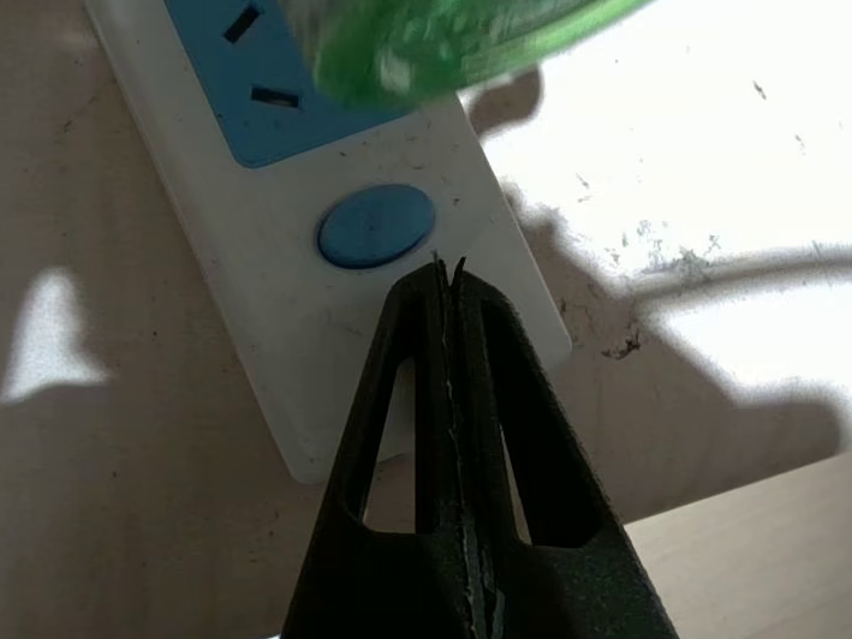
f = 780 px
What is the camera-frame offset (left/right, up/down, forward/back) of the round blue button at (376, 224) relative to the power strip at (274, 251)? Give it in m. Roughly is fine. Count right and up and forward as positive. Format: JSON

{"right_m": 0.02, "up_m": 0.01, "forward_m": 0.01}

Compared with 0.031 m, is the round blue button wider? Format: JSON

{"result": false}

